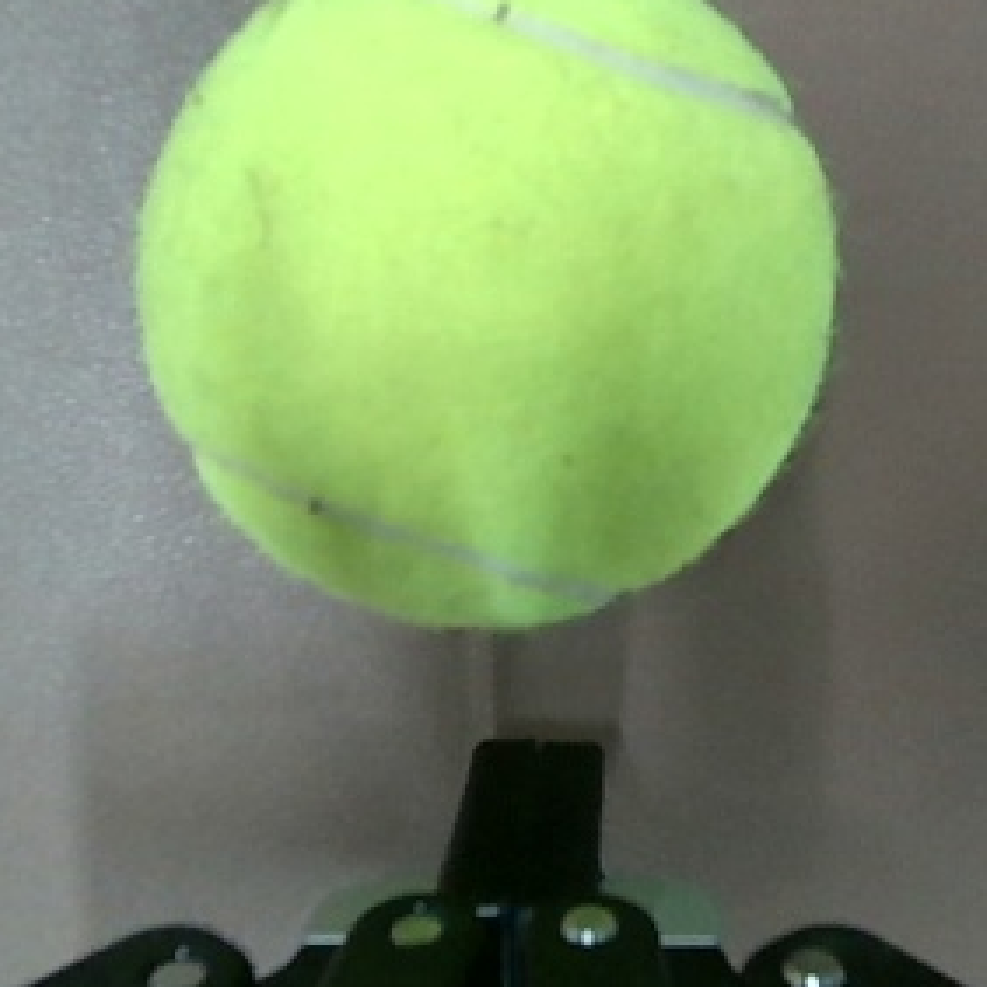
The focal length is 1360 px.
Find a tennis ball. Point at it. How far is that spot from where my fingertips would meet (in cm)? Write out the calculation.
Where the fingertips would meet: at (534, 818), depth ≈ 16.4 cm
Tennis ball: at (488, 239), depth ≈ 10.7 cm
Forward = object depth - fingertip depth = 10.7 - 16.4 = -5.7 cm
Right of the fingertips ≈ 0.0 cm
Down from the fingertips ≈ -6.7 cm
Total distance = √(forward² + right² + down²) = √((-5.7)² + 0.0² + (-6.7)²) = 8.8 cm
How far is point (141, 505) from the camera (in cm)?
15.4
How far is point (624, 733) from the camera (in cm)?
16.0
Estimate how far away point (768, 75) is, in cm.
12.4
